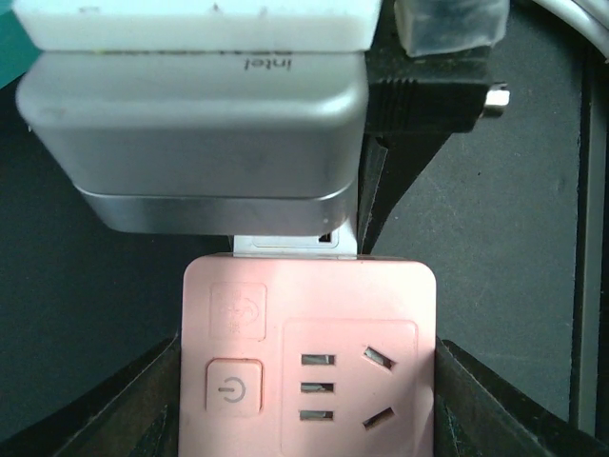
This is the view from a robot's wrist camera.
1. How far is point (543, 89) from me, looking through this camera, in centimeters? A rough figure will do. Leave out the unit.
18
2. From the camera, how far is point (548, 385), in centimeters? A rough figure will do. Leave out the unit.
18
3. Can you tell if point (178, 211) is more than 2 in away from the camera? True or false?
true
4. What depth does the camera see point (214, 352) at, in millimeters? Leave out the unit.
86
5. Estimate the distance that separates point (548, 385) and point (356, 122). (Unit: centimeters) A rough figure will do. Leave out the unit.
19
